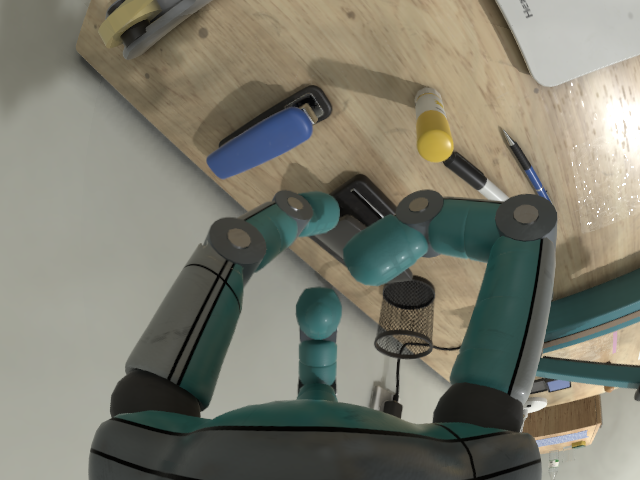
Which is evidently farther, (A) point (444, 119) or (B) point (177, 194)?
(B) point (177, 194)

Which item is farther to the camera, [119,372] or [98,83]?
[98,83]

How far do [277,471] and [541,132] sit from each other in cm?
32.6

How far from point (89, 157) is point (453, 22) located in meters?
0.398

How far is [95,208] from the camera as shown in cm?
26.9

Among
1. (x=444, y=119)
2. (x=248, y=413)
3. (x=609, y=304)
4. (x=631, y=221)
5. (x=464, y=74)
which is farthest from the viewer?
(x=609, y=304)

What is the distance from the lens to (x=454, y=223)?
80 mm

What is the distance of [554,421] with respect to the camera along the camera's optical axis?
2.660ft

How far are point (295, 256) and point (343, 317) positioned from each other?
13.5cm

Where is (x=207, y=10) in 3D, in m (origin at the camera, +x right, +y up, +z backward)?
(-0.109, 0.223, -0.223)

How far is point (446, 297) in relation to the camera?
0.442 metres

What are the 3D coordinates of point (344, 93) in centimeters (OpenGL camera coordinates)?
(2.3, 13.8, -26.4)

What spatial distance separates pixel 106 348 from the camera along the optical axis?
0.770ft

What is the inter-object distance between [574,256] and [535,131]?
207mm

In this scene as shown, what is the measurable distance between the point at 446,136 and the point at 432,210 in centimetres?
11.5

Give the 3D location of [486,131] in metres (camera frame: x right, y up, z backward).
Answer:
(0.160, 0.104, -0.249)

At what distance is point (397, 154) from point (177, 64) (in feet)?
0.855

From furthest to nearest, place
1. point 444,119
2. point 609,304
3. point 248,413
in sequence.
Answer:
point 609,304
point 444,119
point 248,413

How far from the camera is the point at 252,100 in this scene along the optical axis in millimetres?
291

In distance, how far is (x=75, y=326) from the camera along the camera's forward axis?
0.218 metres

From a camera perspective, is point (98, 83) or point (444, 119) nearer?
point (444, 119)

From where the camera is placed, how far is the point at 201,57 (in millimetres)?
262

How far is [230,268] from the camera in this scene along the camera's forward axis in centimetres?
7.4
